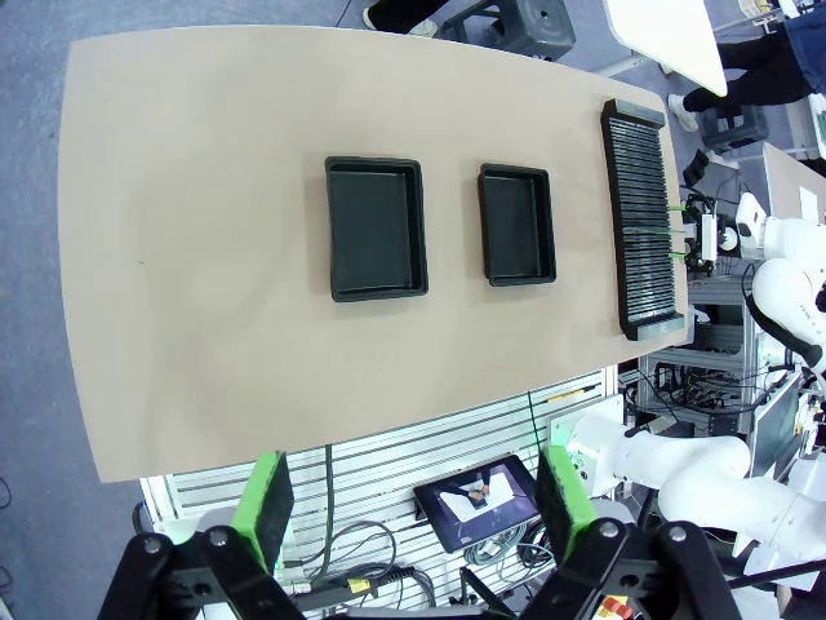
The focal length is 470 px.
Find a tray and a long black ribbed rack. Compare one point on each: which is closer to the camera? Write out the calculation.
Tray: at (374, 194), depth ~ 63.5 cm
Long black ribbed rack: at (649, 315), depth ~ 88.3 cm
Depths: 63.5 < 88.3
Answer: tray
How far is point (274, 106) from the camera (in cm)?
56.1
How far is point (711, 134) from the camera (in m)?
2.510
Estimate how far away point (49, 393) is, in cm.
110.3
